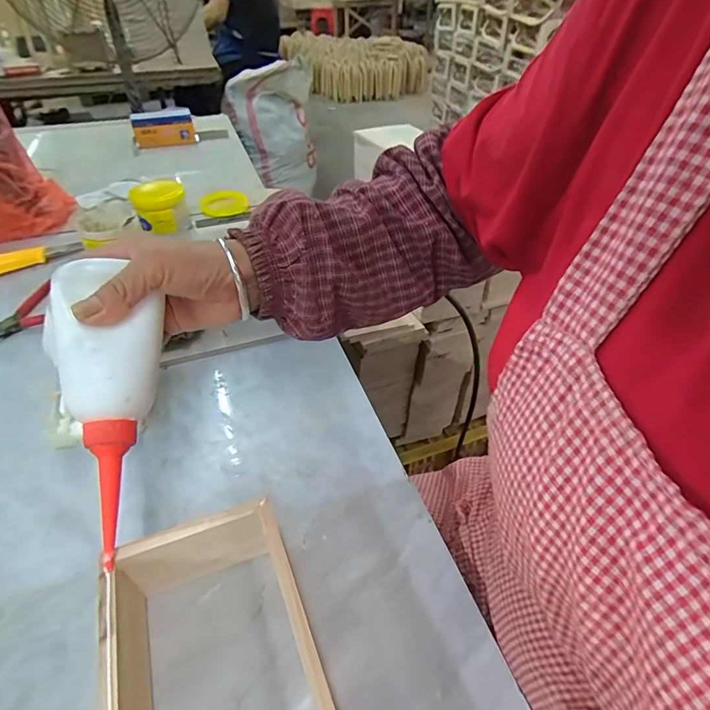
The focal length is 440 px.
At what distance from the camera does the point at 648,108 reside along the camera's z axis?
183 millimetres

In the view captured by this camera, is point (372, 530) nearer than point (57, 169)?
Yes

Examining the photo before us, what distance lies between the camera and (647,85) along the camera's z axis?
18.3 cm

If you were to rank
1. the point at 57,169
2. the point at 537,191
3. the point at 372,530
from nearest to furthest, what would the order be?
1. the point at 537,191
2. the point at 372,530
3. the point at 57,169

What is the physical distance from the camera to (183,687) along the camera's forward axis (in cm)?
24.4

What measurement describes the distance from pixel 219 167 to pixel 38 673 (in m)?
1.050

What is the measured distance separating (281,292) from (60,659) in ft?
0.884

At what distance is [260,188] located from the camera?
1.172 meters

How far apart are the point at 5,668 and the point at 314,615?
0.186 m

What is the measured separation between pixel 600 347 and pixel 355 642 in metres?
0.225

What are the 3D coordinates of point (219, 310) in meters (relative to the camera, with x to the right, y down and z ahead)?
(-0.097, -0.031, 0.313)

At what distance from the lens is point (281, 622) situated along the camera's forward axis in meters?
0.272

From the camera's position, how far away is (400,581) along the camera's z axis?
0.295 metres

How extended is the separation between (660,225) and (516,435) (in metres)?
0.093

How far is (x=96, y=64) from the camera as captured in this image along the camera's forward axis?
153.9 cm

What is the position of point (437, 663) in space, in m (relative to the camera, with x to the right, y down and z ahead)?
(0.049, 0.186, 0.259)

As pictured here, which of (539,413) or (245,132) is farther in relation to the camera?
(245,132)

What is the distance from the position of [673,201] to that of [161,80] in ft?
6.490

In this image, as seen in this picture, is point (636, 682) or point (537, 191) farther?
point (537, 191)

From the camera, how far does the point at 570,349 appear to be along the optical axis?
17.4cm

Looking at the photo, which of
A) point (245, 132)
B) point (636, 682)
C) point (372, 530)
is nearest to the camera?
point (636, 682)

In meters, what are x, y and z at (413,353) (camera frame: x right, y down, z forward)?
(0.092, -0.002, 0.717)

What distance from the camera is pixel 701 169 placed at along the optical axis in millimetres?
149
